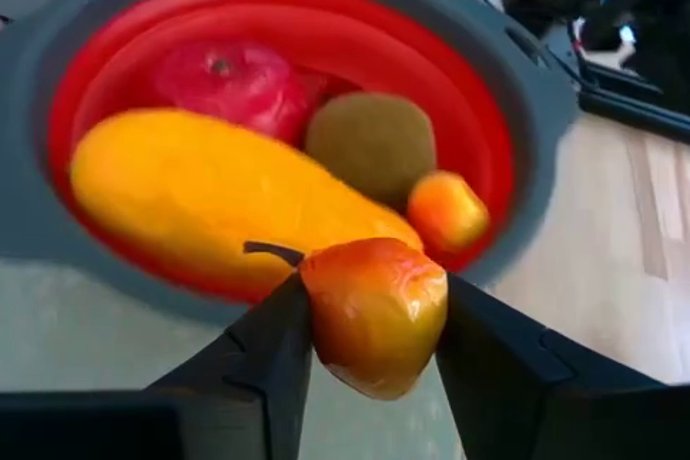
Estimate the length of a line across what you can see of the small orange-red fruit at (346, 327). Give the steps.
Real span ≈ 2.8 cm
Edge pixels: (345, 244), (348, 385)
Span in pixels = √((348 − 345)² + (385 − 244)²) = 141 px
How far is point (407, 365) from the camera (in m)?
0.087
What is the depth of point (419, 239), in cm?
15.7
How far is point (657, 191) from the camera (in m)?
0.490
